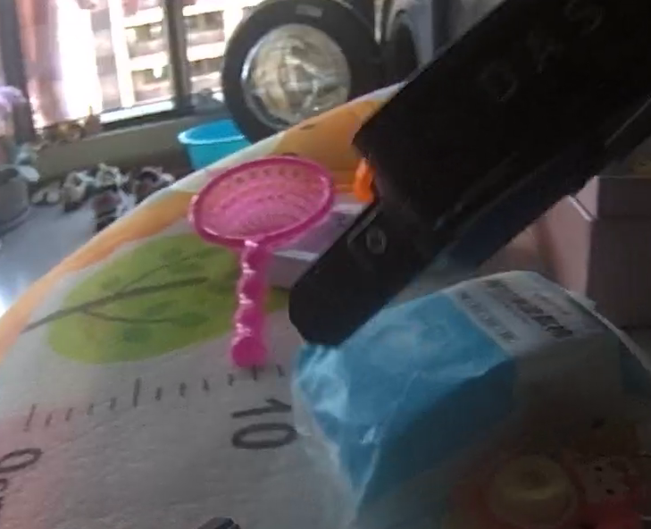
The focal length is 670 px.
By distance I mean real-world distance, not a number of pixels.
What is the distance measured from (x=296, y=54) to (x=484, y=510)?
70.02 inches

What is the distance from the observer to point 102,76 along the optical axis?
8.433 ft

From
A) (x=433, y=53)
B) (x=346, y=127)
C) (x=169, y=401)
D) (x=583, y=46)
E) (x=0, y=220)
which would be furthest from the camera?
(x=0, y=220)

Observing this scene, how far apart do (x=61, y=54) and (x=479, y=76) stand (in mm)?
2808

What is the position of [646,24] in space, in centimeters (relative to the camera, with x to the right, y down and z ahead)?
(4.6, -3.8, 8.7)

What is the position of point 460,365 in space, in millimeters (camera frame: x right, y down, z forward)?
(34, 25, 167)

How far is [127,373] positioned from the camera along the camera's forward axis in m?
0.28

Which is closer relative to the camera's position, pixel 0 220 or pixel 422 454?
pixel 422 454

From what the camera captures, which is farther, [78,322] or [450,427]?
[78,322]

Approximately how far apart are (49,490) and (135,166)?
2411 millimetres

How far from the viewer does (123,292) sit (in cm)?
35.4

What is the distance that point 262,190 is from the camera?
37.7cm

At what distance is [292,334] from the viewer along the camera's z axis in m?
0.29

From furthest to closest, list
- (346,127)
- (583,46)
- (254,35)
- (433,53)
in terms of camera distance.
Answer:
(254,35) → (433,53) → (346,127) → (583,46)

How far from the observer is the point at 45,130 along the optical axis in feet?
8.39

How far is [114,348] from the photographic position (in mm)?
301

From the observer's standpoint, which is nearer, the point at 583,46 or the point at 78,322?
the point at 583,46

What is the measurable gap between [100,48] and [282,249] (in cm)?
253.6

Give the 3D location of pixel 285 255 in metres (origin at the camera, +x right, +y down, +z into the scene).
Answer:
(-0.020, -0.005, 0.327)

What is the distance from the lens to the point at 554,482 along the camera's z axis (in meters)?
0.15

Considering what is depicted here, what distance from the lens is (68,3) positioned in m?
2.45

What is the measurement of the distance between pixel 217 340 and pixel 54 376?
78mm

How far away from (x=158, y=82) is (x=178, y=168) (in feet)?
1.39
